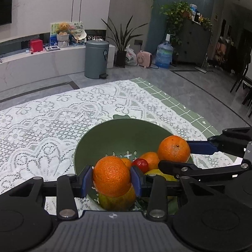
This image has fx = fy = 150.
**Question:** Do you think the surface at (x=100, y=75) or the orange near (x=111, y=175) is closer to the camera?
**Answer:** orange near (x=111, y=175)

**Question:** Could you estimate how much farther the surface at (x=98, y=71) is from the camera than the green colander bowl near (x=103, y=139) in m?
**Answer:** 1.3

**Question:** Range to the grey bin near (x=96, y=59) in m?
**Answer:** 1.5

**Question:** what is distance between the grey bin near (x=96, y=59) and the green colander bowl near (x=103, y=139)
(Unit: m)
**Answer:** 1.4

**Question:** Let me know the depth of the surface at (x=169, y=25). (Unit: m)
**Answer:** 2.2

